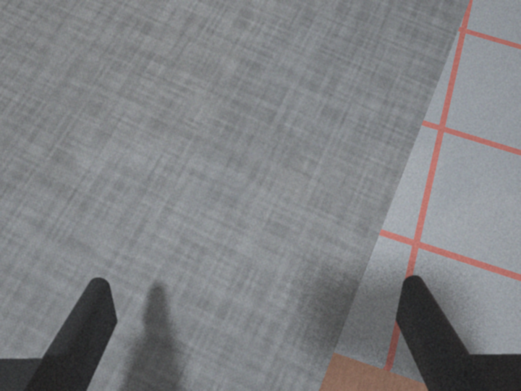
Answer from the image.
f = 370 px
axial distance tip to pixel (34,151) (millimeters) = 65
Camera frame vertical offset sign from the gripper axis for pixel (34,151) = up
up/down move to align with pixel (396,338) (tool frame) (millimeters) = down: 34
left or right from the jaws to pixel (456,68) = right
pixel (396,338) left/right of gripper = right
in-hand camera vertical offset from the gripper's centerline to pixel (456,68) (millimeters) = up: 58
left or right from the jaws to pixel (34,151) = left
